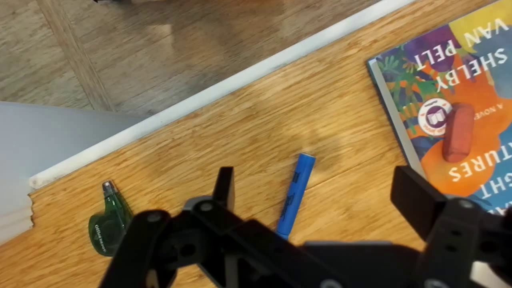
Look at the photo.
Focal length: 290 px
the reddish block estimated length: 5.8cm
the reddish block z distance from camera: 28.7cm
